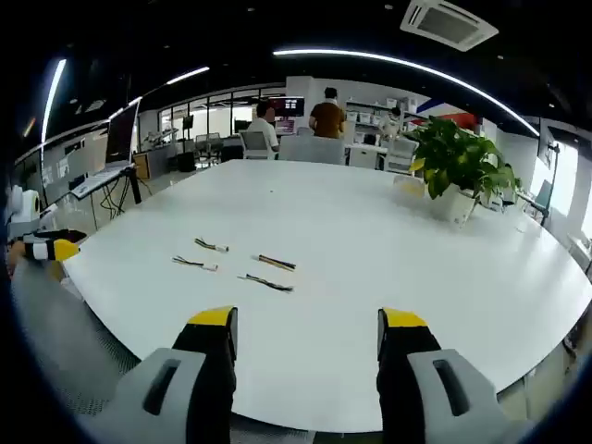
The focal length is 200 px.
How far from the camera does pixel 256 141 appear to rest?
7.497 feet

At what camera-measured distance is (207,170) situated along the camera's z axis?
0.95 m

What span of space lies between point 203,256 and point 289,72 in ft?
19.35

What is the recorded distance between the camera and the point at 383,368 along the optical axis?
0.06m

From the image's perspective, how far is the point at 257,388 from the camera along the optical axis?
0.15 metres

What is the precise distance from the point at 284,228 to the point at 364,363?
0.33m

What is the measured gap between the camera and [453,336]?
185 mm

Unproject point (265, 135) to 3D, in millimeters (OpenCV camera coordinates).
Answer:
(-464, -1106, 2171)

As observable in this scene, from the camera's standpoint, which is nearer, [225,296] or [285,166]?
[225,296]

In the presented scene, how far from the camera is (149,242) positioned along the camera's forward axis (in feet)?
1.14

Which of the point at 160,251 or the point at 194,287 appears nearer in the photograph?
the point at 194,287

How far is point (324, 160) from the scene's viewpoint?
1.28m

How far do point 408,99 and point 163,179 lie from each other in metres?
6.55

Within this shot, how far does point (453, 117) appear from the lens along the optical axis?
3841 millimetres

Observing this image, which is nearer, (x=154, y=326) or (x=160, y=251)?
(x=154, y=326)

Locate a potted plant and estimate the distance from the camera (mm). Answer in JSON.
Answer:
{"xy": [458, 171], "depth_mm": 409}

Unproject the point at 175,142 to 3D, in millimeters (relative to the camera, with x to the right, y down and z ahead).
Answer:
(-3432, -2245, 4092)

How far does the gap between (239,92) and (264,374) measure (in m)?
6.55
